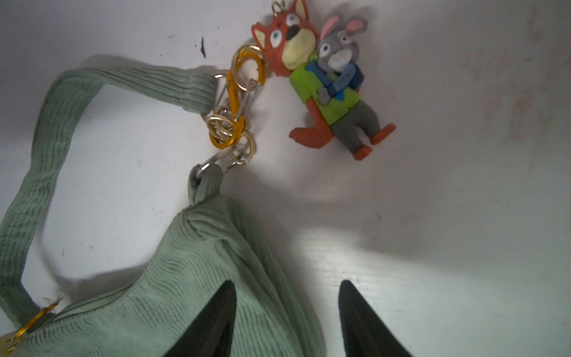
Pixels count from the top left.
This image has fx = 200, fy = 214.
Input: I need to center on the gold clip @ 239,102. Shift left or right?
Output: left
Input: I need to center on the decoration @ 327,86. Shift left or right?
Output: right
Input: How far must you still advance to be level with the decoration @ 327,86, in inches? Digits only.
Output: 1.4
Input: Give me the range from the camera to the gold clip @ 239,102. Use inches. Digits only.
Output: 4.6
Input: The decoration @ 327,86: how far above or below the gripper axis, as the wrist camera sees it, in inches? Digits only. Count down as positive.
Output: -3.2
